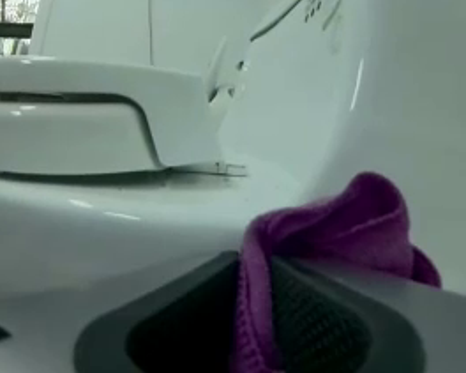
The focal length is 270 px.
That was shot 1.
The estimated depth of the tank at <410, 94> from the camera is 5.0 inches.
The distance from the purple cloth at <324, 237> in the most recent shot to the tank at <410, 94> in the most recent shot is 3.9 inches.
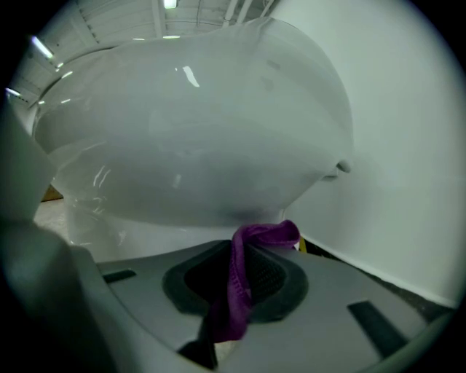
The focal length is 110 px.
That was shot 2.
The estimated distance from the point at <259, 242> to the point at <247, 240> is 0.5 inches.
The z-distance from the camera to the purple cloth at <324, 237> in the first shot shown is 4.3 inches.
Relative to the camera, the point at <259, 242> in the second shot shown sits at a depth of 4.1 inches.
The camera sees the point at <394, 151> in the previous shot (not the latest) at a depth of 5.1 inches.
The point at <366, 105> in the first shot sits 4.9 inches from the camera.
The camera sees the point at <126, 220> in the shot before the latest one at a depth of 4.7 inches.
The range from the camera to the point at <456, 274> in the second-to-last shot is 6.2 inches.
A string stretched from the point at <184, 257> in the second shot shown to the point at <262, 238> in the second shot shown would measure 3.0 inches.
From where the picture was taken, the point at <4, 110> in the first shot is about 4.4 inches away.
